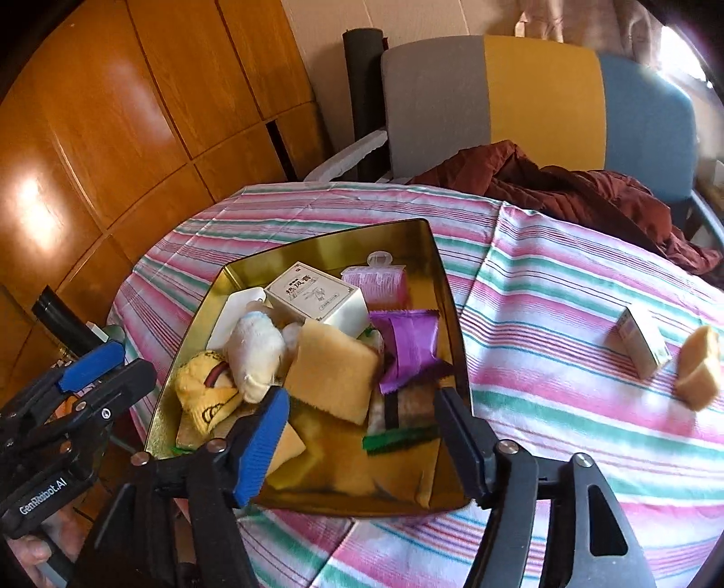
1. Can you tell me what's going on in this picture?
A black gripper with blue pads is held over a striped surface with an open gold container of assorted small items, and a grey, yellow and blue chair stands behind it.
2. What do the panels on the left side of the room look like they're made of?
They look like they're made of varnished wood.
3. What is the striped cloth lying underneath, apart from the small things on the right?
A gold container full of items
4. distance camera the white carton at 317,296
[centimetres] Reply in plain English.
From the look of it, the white carton at 317,296 is 24.8cm from the camera.
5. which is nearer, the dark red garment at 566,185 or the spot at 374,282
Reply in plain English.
Of the spot at 374,282 and the dark red garment at 566,185, the one nearer the lens is the spot at 374,282.
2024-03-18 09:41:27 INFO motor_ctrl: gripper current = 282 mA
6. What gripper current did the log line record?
The log line recorded a gripper current of 282 mA.
